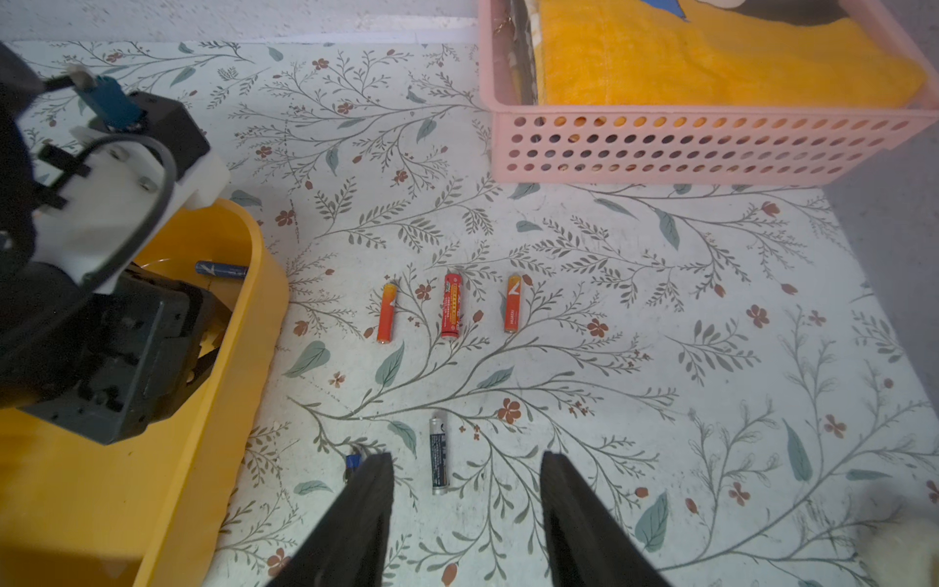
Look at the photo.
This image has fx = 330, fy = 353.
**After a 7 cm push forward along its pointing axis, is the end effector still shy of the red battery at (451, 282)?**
Yes

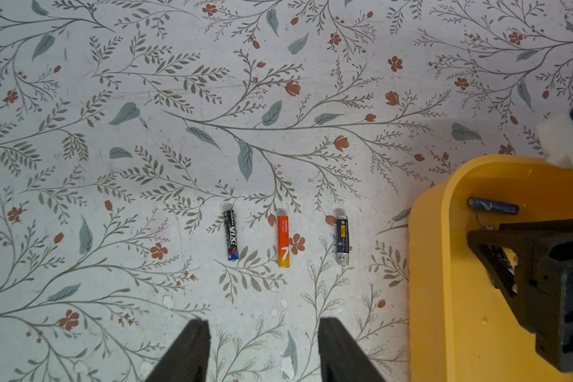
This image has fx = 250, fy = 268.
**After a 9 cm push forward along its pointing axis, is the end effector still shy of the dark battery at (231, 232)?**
Yes

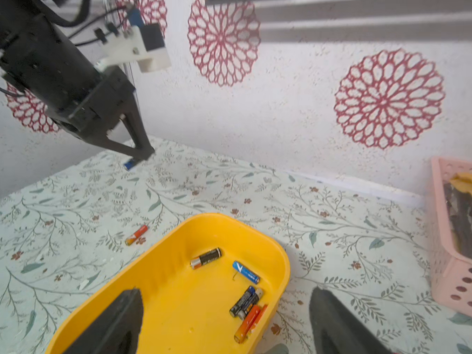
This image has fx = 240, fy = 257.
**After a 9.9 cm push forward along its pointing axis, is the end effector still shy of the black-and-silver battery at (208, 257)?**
Yes

